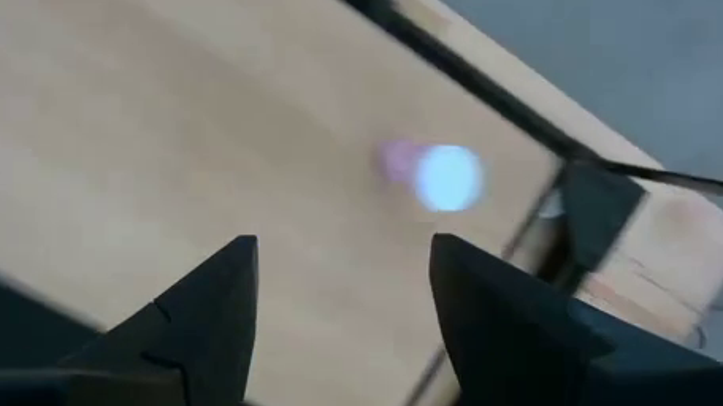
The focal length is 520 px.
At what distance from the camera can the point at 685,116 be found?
4.415 feet

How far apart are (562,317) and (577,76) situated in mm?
1317

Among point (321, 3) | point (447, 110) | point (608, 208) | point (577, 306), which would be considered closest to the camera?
point (577, 306)

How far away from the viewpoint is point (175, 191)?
241 mm

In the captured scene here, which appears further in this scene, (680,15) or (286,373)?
(680,15)

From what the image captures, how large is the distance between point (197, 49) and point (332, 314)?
15.0 cm

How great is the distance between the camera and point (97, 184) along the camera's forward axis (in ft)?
0.761

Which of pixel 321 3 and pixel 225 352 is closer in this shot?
pixel 225 352

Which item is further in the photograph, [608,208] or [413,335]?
[608,208]

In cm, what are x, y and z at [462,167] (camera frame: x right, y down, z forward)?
(3.9, -1.4, 21.1)

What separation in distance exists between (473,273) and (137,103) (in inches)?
7.70

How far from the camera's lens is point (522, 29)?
3.955ft

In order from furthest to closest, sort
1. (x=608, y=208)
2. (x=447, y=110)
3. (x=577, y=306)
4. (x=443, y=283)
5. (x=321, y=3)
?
(x=608, y=208) > (x=447, y=110) > (x=321, y=3) > (x=443, y=283) > (x=577, y=306)

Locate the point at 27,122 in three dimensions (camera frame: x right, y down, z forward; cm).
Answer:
(-15.2, -3.6, 21.9)

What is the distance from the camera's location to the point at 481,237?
287 mm

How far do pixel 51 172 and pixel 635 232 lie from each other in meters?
0.355

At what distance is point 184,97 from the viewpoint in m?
0.235

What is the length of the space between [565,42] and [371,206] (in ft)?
3.739

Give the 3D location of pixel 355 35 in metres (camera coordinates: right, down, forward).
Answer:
(-0.003, -0.082, 0.250)

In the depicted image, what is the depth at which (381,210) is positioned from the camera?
270mm

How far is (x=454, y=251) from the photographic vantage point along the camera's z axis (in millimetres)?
98

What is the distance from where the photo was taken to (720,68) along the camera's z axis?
53.05 inches

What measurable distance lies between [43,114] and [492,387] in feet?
0.736
